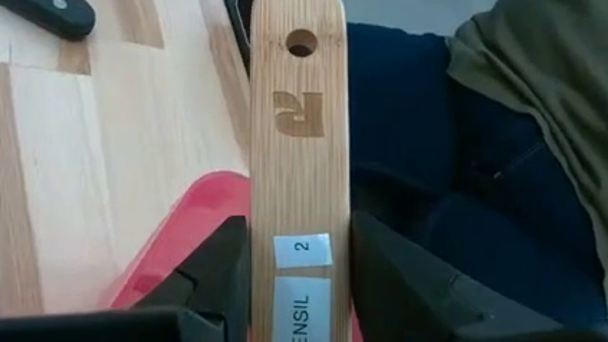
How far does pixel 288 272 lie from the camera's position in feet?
0.31

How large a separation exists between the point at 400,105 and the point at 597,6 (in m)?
0.20

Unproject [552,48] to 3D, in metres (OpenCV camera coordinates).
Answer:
(0.243, -0.121, 0.470)

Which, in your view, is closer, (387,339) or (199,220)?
(387,339)

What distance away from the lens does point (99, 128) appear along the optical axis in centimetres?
20.6

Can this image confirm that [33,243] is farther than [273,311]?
Yes

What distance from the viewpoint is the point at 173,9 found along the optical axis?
277 mm

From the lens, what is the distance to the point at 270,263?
0.09 meters

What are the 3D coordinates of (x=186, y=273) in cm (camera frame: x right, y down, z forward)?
(-1.9, 1.7, 7.4)

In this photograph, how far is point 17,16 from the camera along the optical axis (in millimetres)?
205

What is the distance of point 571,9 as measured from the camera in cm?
46.8

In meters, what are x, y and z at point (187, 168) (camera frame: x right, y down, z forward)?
(-0.058, -0.001, 0.228)

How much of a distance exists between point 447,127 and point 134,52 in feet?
1.26

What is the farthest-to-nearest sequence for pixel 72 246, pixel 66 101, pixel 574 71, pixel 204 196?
1. pixel 574 71
2. pixel 66 101
3. pixel 72 246
4. pixel 204 196

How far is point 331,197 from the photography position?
0.10m

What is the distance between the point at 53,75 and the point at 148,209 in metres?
0.08

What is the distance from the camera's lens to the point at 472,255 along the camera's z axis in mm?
471

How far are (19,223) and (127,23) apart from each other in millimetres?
130

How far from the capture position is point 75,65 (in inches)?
8.38

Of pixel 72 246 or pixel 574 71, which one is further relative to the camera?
pixel 574 71

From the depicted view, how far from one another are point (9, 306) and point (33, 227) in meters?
0.03

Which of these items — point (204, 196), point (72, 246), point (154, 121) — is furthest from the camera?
point (154, 121)

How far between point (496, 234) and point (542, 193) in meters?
0.07
